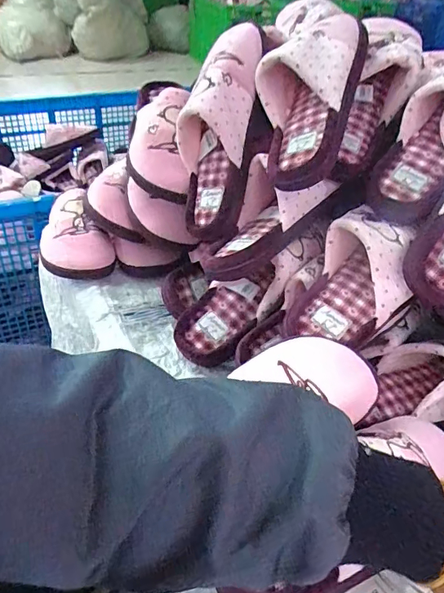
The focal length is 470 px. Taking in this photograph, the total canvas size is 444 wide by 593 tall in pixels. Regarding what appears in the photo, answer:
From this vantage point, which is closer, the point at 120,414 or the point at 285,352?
the point at 120,414

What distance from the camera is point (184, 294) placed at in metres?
0.587

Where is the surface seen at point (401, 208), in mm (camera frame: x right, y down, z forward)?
(184, -90, 482)

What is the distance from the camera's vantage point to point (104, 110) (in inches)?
54.36

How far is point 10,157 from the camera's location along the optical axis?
1.299 metres

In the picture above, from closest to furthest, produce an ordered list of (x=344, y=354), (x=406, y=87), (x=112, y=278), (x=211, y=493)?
(x=211, y=493)
(x=344, y=354)
(x=406, y=87)
(x=112, y=278)

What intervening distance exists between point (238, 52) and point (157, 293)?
305 millimetres

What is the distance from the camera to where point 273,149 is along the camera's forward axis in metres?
0.500

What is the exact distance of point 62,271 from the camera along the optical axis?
24.60 inches

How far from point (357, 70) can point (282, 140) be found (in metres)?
0.110

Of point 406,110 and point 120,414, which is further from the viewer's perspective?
point 406,110

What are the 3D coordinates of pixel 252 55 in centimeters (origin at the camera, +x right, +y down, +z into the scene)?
(3.3, -25.8, 50.3)

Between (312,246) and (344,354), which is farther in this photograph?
(312,246)

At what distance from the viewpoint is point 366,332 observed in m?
0.454

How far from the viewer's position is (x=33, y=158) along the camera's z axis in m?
1.248

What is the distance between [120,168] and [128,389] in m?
0.488

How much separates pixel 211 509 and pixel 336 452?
0.247 ft

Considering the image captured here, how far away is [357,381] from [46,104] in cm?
126.5

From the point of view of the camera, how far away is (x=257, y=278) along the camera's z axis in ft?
1.848

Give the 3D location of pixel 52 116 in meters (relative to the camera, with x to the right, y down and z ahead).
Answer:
(-0.493, -0.524, 1.367)

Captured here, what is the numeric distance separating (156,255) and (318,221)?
0.783 feet

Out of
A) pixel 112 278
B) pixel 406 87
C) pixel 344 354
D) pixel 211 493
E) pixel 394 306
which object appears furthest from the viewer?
pixel 112 278

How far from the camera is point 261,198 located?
0.518 meters
